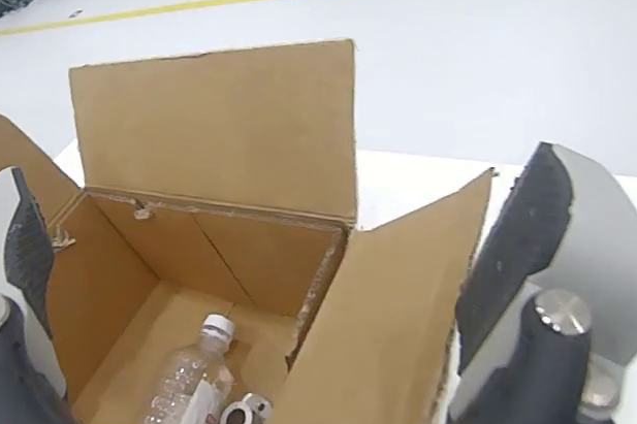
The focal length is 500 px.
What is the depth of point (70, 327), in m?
0.49
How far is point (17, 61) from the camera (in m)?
3.66
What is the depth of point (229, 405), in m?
0.41
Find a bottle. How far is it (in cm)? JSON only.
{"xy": [192, 391], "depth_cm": 41.6}
